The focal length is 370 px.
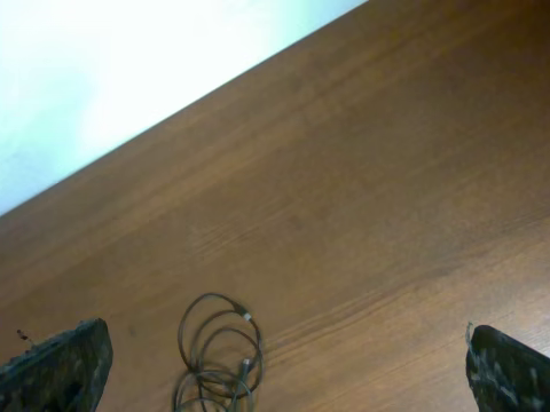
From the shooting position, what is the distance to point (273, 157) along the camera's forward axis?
560 millimetres

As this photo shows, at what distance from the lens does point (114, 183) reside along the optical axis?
618 millimetres

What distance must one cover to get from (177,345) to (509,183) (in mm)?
500

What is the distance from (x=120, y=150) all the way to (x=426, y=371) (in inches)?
22.17

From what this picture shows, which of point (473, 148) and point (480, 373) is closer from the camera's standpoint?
point (480, 373)

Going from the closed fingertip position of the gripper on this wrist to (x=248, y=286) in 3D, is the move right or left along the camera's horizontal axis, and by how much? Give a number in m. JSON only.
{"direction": "left", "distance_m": 0.041}

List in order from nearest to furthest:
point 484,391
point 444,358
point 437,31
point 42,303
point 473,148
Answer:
point 484,391
point 444,358
point 473,148
point 437,31
point 42,303

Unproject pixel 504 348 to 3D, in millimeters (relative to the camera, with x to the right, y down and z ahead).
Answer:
(49, 31, 77)

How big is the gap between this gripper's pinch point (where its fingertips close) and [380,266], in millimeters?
415

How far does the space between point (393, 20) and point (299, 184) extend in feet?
0.990

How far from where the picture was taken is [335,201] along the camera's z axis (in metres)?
0.521

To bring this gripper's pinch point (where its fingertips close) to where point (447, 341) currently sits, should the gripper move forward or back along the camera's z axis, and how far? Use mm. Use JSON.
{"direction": "forward", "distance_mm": 349}

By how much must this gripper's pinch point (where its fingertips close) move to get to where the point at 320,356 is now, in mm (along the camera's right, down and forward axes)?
(54, 160, 382)

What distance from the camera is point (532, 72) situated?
1.632ft

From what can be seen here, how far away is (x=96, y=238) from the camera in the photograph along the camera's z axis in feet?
1.968

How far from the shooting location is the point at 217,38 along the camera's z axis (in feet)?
1.729

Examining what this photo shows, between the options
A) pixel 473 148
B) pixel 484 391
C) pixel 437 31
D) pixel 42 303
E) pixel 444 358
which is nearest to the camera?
pixel 484 391

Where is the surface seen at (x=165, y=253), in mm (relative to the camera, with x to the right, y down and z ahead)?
(-163, 71, 565)

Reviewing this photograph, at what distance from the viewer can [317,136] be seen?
0.551 m

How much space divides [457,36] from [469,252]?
323mm

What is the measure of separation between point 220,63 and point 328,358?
0.452m

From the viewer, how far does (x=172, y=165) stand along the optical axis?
59.9 centimetres

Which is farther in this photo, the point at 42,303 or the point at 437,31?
the point at 42,303

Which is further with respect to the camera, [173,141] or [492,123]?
[173,141]

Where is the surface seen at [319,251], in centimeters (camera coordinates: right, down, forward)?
(6.1, 6.2, 50.9)

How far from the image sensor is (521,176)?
469 millimetres

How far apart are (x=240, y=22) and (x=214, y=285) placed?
1.219 feet
